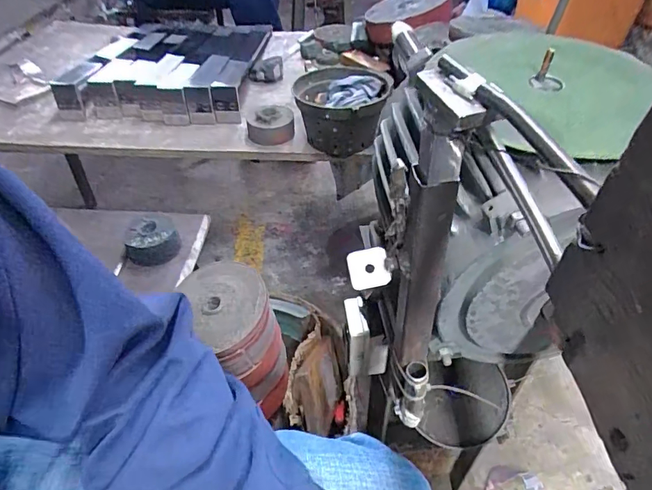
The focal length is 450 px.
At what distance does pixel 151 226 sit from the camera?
2.778ft

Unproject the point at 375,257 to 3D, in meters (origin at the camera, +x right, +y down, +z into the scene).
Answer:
(0.035, 0.009, 0.323)

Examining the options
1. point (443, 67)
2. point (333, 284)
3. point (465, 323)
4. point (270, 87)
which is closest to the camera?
point (443, 67)

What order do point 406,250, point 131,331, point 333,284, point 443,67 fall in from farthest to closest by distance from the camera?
point 333,284, point 406,250, point 131,331, point 443,67

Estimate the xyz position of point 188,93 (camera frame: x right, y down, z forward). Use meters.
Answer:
(-0.284, -0.311, 0.935)

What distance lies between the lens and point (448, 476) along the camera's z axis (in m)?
1.005

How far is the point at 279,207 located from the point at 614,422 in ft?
5.509

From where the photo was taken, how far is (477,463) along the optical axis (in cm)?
106.6

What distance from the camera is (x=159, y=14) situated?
1749 millimetres

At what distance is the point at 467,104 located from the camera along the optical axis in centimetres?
22.2

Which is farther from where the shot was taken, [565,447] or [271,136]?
[565,447]

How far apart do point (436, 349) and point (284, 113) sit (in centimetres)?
66.1

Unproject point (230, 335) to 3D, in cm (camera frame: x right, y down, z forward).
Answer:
(-14.5, 13.7, 68.1)

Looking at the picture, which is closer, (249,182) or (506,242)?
(506,242)

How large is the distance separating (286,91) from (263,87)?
0.070 meters

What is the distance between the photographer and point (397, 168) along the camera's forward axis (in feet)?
0.836

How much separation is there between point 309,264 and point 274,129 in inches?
29.53

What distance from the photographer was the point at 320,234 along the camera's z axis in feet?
5.355

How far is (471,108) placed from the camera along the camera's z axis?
0.719 feet

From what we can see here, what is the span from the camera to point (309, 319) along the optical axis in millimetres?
929

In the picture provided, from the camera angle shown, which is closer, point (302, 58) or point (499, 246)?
point (499, 246)

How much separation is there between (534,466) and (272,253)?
104.2 cm

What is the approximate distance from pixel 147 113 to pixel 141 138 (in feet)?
0.429
